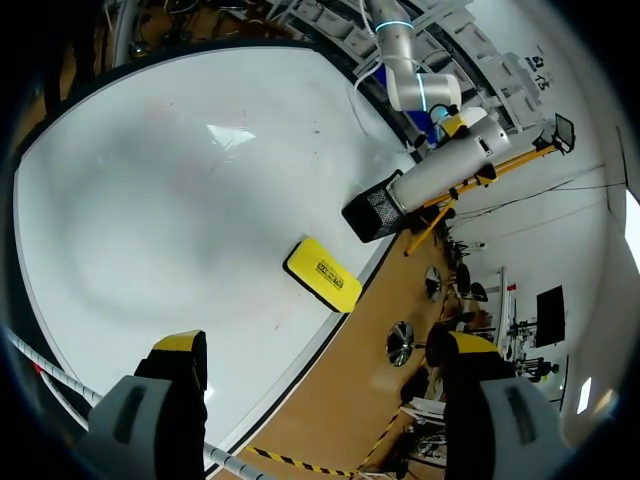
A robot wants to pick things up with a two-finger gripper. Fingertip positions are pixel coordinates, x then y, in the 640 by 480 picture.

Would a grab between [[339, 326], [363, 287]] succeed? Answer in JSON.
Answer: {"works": false, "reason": "slips"}

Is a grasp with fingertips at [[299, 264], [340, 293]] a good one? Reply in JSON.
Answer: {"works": false, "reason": "too_narrow"}

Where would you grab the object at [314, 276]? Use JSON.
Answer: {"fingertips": [[304, 305], [340, 260]]}

